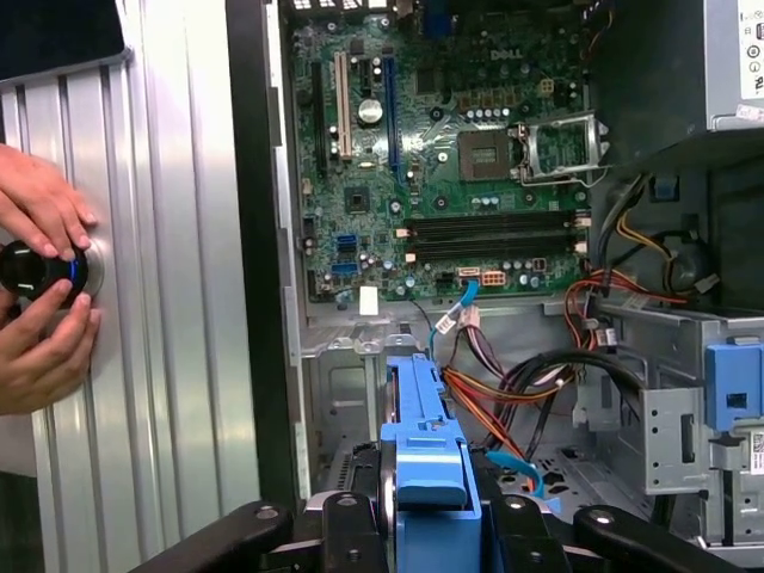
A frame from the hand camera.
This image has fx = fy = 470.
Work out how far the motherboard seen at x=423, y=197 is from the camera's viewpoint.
0.399 m
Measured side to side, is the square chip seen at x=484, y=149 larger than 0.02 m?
Yes
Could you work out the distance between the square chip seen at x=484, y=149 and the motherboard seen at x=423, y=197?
0.064 m
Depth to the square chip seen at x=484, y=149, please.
0.395 m
